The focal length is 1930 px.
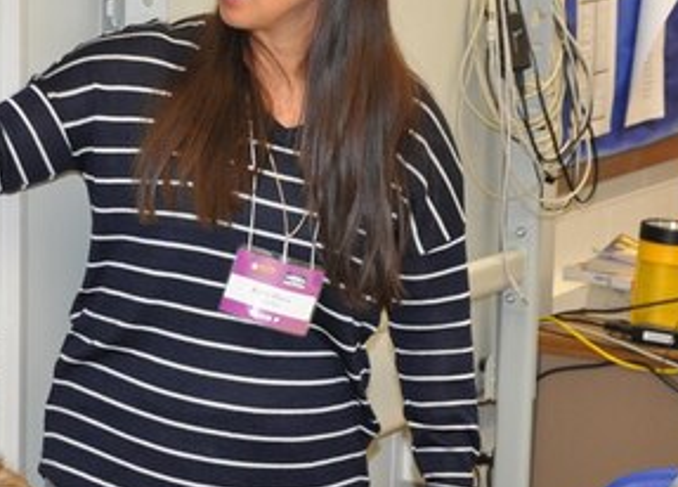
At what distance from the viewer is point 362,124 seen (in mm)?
2412

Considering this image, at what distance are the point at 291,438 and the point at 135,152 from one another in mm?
404

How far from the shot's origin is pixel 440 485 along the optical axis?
2572 millimetres

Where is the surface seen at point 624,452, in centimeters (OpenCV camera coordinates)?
(57, 42, 388)

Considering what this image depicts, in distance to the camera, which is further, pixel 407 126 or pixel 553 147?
pixel 553 147

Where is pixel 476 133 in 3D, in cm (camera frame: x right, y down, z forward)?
(27, -22, 391)

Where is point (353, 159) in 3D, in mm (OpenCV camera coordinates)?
(17, -104, 2402)

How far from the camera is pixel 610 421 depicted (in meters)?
3.88

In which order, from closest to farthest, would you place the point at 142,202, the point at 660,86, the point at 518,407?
the point at 142,202
the point at 518,407
the point at 660,86

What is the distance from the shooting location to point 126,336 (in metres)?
2.36

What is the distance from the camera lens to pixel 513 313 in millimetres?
3942

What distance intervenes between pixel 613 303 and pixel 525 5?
688mm

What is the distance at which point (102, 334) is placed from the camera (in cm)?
236

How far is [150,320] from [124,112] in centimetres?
25

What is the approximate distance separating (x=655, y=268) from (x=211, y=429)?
1.78 metres

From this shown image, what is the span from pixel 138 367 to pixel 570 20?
86.4 inches

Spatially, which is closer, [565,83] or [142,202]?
[142,202]

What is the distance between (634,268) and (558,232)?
0.47 meters

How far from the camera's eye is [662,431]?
149 inches

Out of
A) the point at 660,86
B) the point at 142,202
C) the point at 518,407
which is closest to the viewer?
the point at 142,202

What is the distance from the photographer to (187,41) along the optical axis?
242cm

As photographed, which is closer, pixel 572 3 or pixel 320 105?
pixel 320 105

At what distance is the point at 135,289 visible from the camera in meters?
2.34
